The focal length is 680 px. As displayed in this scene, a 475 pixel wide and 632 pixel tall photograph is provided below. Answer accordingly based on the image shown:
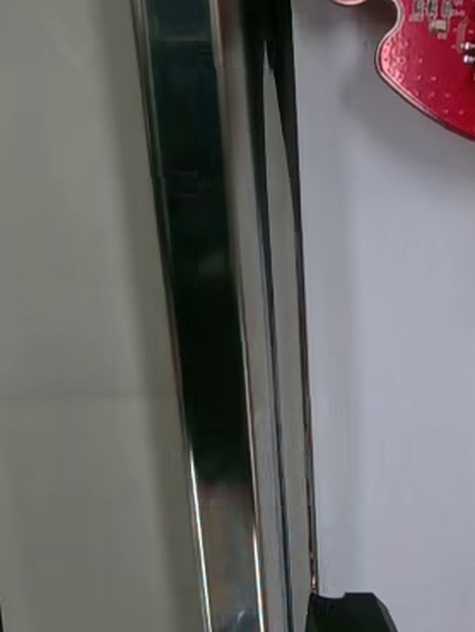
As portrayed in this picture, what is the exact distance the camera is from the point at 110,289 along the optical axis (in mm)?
136

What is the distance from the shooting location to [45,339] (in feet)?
0.46

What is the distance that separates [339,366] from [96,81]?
0.243ft

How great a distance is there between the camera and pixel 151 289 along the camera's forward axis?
13.6 cm

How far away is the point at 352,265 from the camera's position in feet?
0.44

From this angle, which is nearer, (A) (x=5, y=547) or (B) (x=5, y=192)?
(B) (x=5, y=192)

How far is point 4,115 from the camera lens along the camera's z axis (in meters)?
0.12

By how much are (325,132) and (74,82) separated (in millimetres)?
47

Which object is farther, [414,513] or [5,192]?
[414,513]

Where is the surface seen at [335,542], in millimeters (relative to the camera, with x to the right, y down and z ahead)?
(22, 51, 157)

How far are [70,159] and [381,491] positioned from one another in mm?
96

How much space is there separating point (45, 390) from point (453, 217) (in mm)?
90

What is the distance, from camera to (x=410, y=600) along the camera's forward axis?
0.536 feet

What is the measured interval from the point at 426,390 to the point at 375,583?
0.05m

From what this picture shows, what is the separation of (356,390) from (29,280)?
71 mm

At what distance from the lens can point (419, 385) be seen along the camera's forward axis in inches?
5.66

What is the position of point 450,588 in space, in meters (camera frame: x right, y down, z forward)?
(0.048, 0.062, 0.162)

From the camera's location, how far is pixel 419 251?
13.4 cm

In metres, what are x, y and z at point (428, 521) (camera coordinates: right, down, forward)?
(0.041, 0.045, 0.156)

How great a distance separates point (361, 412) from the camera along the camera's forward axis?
14.6 cm

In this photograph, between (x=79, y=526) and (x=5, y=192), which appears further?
(x=79, y=526)
